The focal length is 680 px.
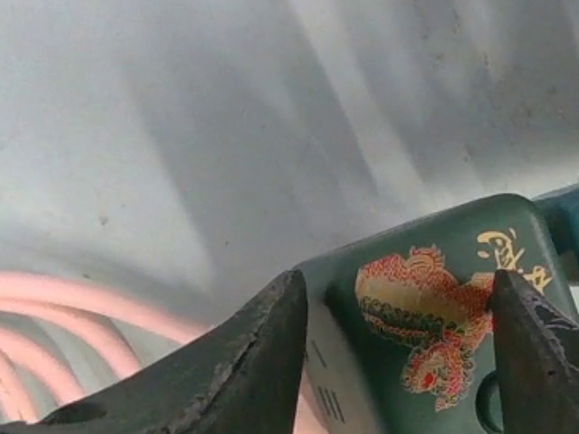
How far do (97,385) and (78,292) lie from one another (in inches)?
1.10

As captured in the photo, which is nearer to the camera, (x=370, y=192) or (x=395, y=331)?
(x=395, y=331)

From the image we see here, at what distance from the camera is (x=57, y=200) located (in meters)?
0.21

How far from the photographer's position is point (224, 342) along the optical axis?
0.341 feet

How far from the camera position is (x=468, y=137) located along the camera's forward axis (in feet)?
0.83

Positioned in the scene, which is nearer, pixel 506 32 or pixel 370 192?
pixel 370 192

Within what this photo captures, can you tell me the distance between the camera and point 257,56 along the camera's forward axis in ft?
0.77

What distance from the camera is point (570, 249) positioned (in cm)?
17.4

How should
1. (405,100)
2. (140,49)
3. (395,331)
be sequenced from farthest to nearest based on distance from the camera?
(405,100), (140,49), (395,331)

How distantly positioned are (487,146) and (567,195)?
0.08 meters

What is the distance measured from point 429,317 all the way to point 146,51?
0.428 ft

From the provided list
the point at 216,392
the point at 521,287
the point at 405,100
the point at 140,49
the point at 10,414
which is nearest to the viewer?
the point at 216,392

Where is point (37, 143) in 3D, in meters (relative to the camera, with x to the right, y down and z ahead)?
(-0.072, -0.022, 0.214)

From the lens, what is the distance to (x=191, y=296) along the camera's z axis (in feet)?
0.72

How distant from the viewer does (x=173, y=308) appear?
218 mm

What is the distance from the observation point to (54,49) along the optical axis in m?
0.22

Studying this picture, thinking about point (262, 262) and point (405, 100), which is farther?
point (405, 100)

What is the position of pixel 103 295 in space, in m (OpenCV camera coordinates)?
(-0.052, 0.023, 0.210)

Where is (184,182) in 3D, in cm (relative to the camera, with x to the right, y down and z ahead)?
(-3.2, -1.1, 22.3)

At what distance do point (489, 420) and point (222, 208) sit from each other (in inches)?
4.42

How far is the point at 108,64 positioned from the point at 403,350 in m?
0.13

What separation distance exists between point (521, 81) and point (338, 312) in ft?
0.52

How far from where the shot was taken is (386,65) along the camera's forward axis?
0.25m
